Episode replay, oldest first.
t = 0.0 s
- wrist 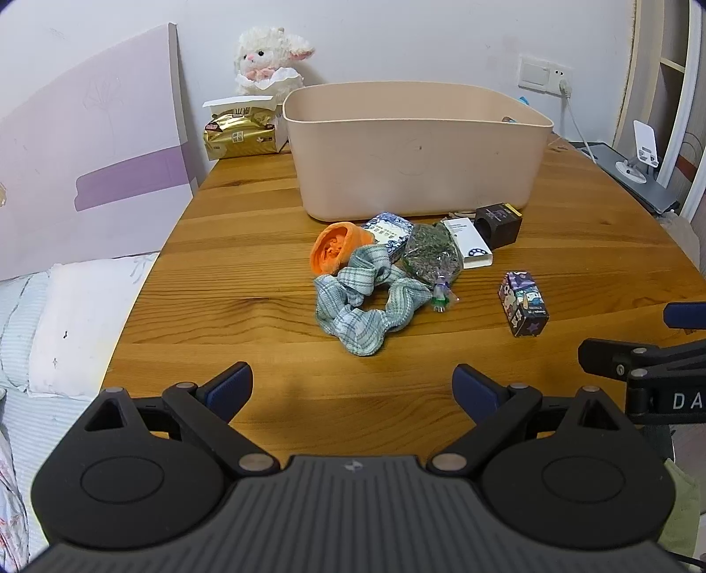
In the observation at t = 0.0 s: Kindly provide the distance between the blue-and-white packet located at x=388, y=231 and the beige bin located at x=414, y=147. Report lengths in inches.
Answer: 3.2
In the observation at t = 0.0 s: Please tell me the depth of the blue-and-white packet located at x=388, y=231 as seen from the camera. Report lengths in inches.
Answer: 11.9
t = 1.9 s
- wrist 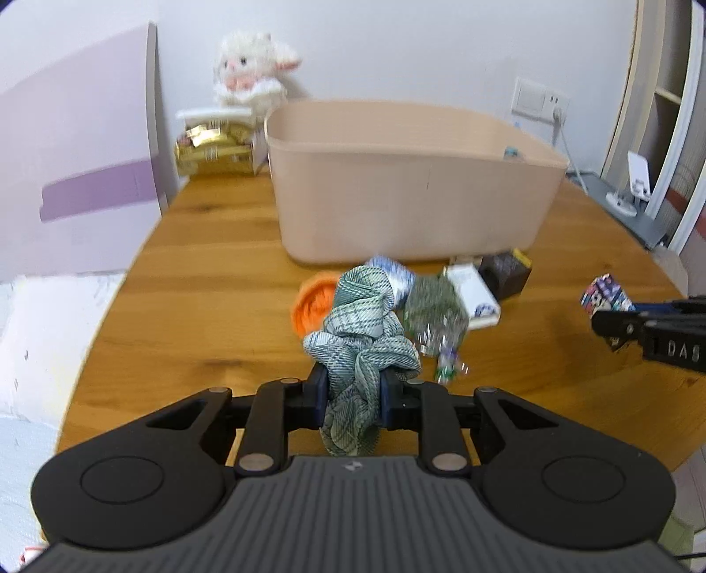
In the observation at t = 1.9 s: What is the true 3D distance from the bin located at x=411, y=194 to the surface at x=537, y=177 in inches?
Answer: 4.8
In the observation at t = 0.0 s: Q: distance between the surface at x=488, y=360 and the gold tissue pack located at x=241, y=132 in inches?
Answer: 19.6
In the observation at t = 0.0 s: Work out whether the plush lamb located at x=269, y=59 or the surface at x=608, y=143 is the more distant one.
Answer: surface at x=608, y=143
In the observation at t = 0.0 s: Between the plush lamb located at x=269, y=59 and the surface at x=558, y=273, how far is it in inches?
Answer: 23.0
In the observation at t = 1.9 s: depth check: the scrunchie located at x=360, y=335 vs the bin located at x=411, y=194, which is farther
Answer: bin
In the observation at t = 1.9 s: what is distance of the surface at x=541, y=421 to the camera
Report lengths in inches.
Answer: 2.9
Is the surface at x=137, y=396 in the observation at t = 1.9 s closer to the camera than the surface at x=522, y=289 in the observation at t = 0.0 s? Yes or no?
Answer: Yes.
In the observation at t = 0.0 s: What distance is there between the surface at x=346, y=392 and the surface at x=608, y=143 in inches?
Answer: 42.4
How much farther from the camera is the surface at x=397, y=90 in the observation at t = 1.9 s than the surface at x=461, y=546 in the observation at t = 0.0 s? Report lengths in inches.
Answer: 22.3
